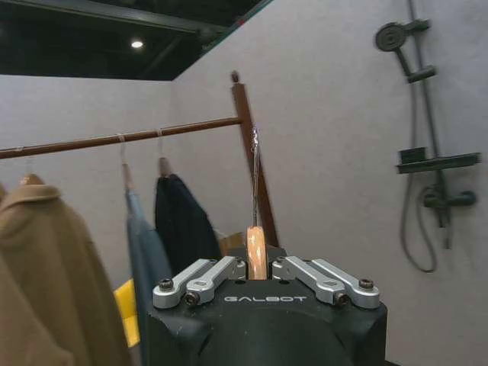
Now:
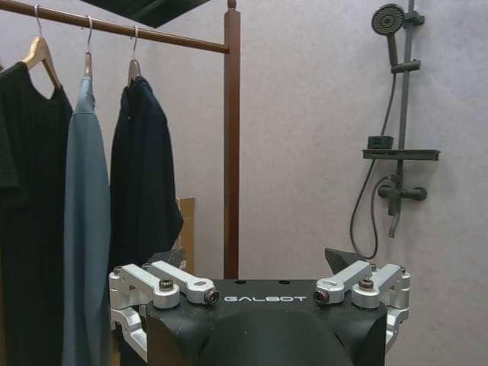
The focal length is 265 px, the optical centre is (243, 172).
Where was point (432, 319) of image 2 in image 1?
out of view
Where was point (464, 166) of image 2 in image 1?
out of view
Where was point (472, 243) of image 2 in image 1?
out of view
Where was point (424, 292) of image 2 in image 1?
out of view
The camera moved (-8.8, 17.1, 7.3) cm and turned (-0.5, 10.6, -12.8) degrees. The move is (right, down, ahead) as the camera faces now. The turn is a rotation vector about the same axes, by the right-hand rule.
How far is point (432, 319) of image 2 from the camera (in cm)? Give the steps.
In image 1: out of view, so can't triangulate
Depth ≈ 100.6 cm
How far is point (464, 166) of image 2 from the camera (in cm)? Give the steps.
In image 1: out of view, so can't triangulate
Depth ≈ 92.7 cm
